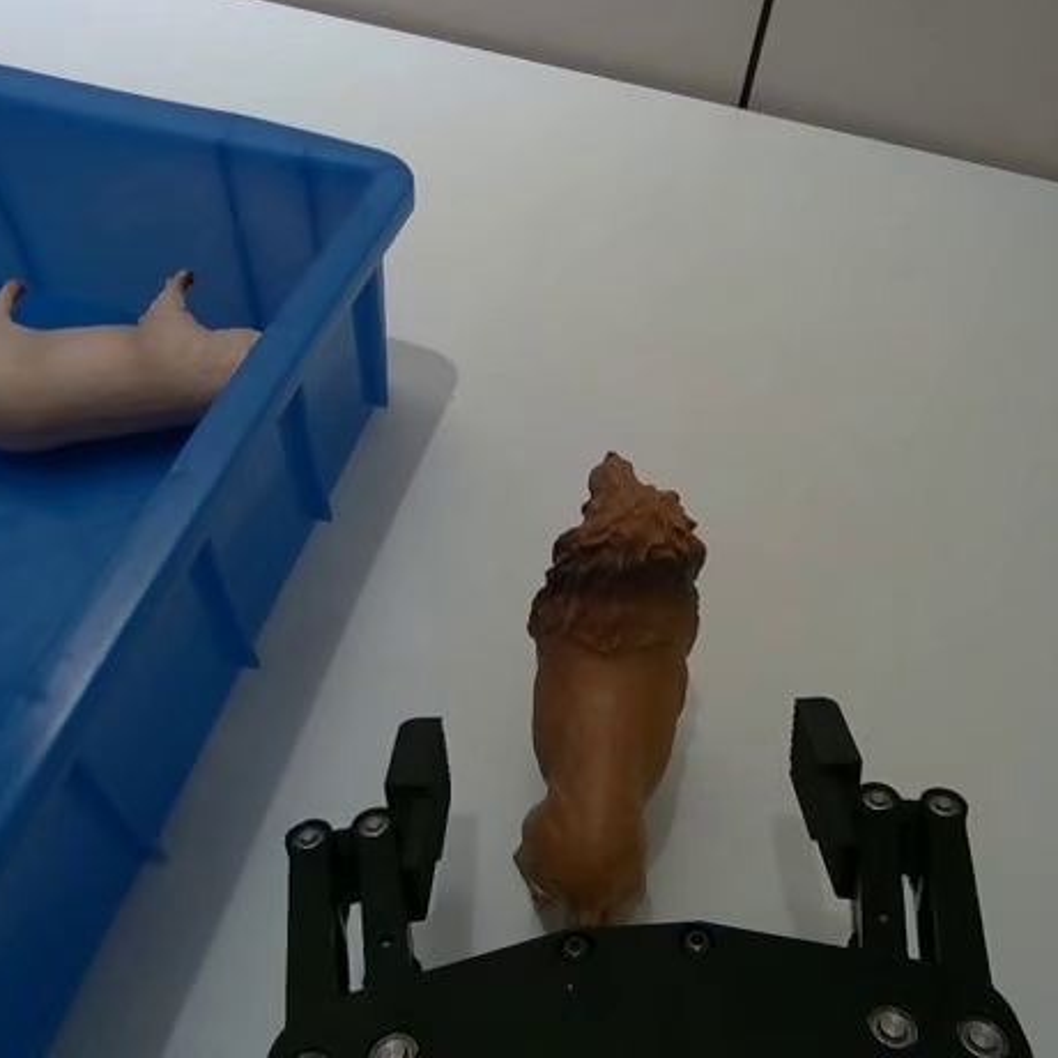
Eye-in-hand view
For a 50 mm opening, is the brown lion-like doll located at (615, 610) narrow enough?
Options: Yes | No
Yes
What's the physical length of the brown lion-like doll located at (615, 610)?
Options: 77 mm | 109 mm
77 mm
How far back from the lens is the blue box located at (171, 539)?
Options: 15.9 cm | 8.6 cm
15.9 cm
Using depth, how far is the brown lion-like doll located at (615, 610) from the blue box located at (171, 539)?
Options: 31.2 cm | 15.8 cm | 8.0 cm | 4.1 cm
8.0 cm
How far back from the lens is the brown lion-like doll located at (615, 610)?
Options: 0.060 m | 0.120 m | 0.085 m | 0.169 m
0.169 m
